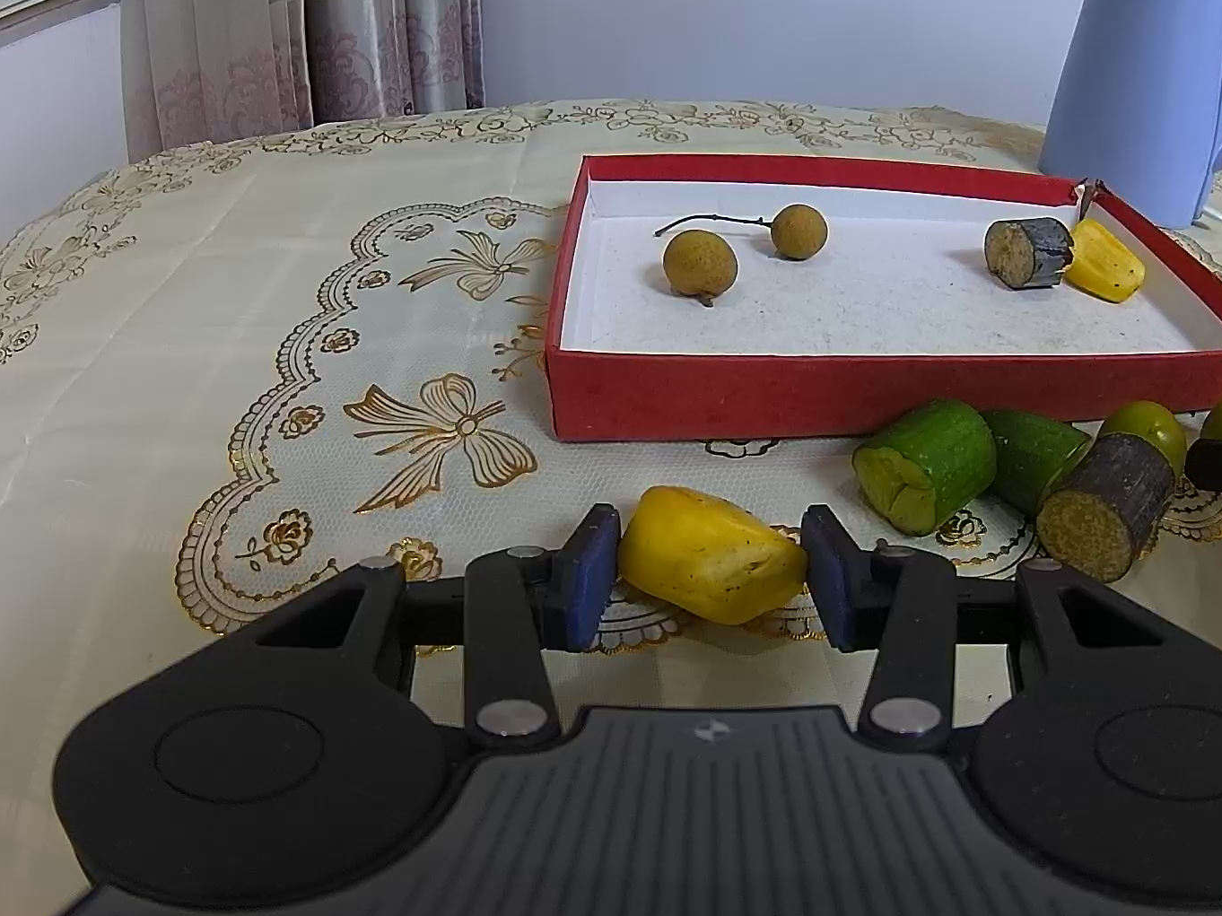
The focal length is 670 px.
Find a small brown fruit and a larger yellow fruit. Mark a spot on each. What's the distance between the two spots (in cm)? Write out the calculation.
Small brown fruit: at (698, 262), depth ≈ 27.3 cm
Larger yellow fruit: at (688, 549), depth ≈ 14.0 cm
Difference across the image ≈ 8.0 cm
Depth difference = 27.3 − 14.0 = 13.3 cm
Total distance = √(difference across the image² + depth difference²) = √(8.0² + 13.3²) = 15.5 cm
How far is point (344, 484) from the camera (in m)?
0.187
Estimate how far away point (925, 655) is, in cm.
7.2
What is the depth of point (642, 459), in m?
0.209
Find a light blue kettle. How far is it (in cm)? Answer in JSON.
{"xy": [1142, 100], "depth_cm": 41.1}
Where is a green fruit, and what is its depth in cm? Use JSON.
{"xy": [1147, 420], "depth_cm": 18.8}
